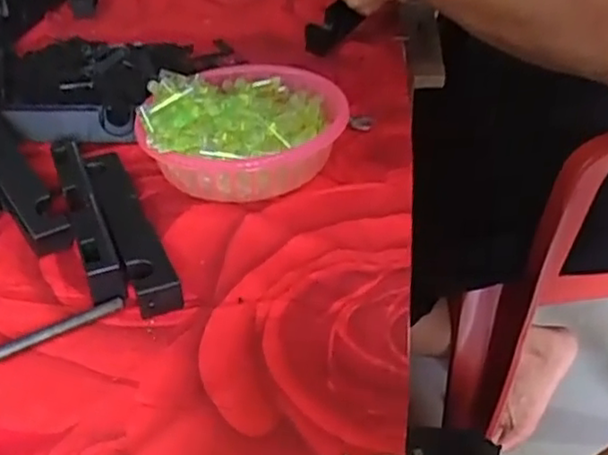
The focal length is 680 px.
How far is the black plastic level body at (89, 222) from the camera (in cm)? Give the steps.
Opposite edges: (65, 140), (112, 300)
Actual span ≈ 12.8 cm
Span in the image = √((112 - 65)² + (300 - 140)²) = 167 px
Depth = focal length × actual span / span in the image = 680 × 12.8 / 167 = 52.1 cm
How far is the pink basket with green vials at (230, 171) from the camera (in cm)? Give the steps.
Opposite edges: (135, 130), (345, 130)
Actual span ≈ 17.6 cm
Span in the image = 345 - 135 = 210 px
Depth = focal length × actual span / span in the image = 680 × 17.6 / 210 = 57.0 cm
